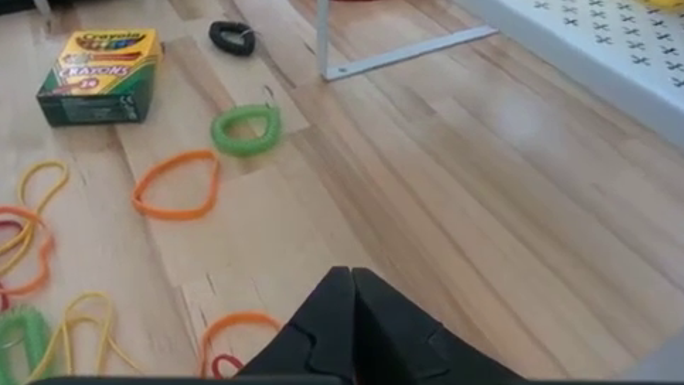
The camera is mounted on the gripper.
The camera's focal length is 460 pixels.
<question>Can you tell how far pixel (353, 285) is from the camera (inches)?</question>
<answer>3.7</answer>
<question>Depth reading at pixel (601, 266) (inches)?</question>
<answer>11.0</answer>
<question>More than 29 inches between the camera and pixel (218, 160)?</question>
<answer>no</answer>
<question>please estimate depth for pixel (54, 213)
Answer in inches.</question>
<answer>11.3</answer>
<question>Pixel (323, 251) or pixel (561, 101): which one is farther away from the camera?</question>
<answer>pixel (561, 101)</answer>
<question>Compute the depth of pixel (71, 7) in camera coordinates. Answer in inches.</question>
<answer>18.7</answer>
